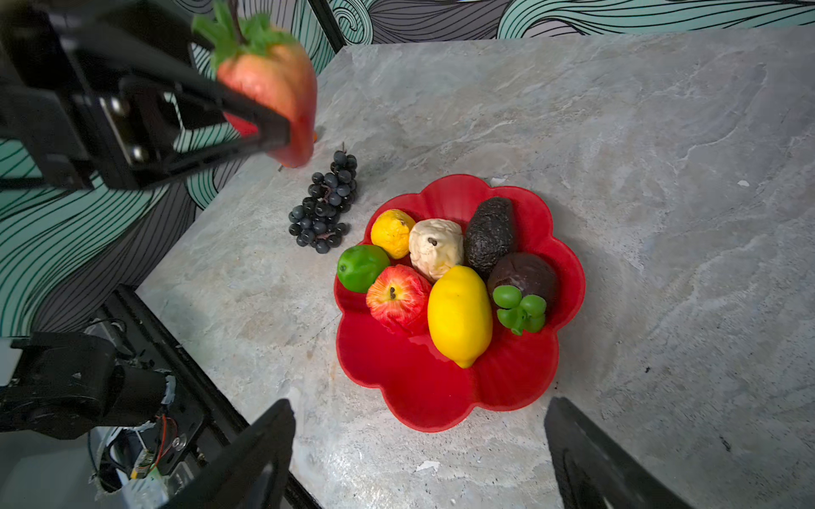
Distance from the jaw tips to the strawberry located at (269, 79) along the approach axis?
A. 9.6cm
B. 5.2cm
A
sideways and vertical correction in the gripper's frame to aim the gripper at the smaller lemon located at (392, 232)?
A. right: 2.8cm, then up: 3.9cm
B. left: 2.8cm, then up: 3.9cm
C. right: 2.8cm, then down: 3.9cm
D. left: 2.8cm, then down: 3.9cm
D
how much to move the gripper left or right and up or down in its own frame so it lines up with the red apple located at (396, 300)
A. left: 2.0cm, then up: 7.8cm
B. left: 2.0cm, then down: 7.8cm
B
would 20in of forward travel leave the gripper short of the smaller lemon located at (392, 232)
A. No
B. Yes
A
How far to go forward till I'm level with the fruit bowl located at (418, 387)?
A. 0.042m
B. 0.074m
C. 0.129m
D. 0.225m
C
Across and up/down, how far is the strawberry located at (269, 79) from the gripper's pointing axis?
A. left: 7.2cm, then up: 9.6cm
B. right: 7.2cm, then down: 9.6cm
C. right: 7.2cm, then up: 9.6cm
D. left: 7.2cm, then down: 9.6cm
A
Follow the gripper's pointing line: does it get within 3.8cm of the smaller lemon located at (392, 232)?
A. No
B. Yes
A
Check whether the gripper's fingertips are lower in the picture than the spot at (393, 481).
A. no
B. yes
A
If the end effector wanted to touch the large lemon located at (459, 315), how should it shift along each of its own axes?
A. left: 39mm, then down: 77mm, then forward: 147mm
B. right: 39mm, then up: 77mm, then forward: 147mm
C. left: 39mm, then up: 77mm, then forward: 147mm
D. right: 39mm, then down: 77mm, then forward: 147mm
D
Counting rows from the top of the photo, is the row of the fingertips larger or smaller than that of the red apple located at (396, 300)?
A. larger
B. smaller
A
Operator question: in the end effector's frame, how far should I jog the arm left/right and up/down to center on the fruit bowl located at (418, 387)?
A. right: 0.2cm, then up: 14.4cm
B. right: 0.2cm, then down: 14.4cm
B
